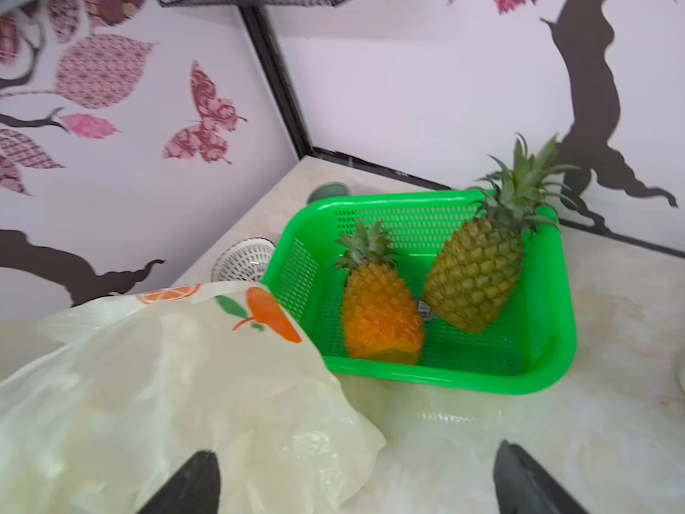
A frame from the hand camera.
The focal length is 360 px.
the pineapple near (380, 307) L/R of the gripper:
Right
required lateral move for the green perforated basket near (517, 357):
Right
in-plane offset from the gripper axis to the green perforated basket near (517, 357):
Right: 19.9 centimeters and down: 21.4 centimeters
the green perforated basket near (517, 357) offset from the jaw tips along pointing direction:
29.2 centimeters
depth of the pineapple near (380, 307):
42.8 centimeters
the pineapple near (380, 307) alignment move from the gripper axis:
Right: 2.7 centimeters and down: 14.9 centimeters
